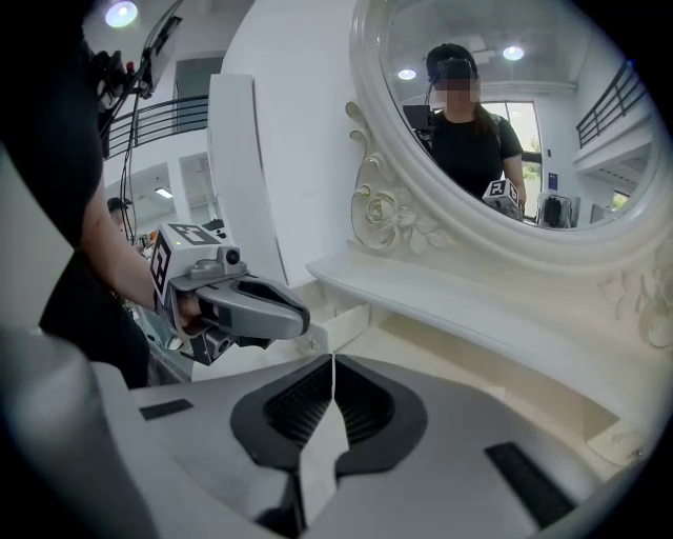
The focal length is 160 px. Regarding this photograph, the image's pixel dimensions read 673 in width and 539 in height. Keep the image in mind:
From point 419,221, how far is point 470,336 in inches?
7.46

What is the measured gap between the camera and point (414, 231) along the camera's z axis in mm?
253

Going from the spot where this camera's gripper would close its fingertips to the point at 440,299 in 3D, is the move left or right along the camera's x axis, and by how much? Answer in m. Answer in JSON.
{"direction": "right", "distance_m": 0.140}

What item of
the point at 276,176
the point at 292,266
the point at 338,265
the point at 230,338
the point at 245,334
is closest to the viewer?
the point at 245,334

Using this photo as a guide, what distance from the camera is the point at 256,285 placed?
166 millimetres

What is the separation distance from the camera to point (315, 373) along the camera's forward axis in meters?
0.086

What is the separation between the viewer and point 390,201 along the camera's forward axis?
0.257 meters

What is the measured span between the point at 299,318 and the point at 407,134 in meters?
0.301

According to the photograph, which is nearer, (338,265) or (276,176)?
(338,265)

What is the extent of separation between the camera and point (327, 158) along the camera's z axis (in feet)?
1.305

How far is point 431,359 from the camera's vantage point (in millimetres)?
198

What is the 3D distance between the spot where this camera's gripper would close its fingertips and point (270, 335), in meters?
0.049

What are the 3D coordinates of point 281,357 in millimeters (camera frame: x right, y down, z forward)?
(-92, 140, 240)

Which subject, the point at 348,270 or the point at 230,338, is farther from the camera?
the point at 348,270

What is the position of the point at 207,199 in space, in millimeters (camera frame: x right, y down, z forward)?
(-2592, -1501, 2519)

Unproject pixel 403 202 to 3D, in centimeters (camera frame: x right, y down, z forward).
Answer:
(11.5, -12.2, 24.8)

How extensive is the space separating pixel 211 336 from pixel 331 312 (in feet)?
0.729

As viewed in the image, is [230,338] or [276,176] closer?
[230,338]

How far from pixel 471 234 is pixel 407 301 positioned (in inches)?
5.11

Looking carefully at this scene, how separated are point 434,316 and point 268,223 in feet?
3.140

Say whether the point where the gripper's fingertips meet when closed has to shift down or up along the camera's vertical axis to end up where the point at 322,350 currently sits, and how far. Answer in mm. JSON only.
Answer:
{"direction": "down", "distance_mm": 48}

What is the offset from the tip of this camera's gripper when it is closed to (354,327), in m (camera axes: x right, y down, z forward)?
(0.037, 0.034, 0.139)

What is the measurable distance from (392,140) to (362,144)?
8.0cm

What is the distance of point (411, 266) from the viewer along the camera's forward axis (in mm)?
276

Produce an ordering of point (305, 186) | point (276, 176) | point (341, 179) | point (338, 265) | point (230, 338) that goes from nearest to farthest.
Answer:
1. point (230, 338)
2. point (338, 265)
3. point (341, 179)
4. point (305, 186)
5. point (276, 176)

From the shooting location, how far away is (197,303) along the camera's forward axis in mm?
122

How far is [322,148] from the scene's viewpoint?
39.6cm
